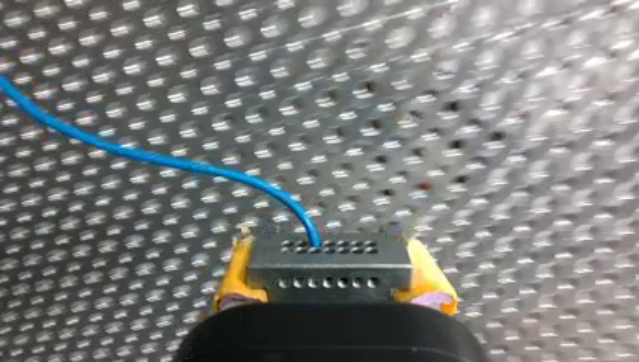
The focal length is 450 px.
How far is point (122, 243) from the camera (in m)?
0.29
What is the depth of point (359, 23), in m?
0.22
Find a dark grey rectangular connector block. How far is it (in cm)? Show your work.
Location: (351, 270)
Opposite edges: (249, 267), (410, 267)
Size in pixels = 410 - 249 = 161 px
Actual size ≈ 3.9 cm
Depth = focal length × actual size / size in pixels = 450 × 3.9 / 161 = 10.9 cm
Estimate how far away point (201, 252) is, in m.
0.28
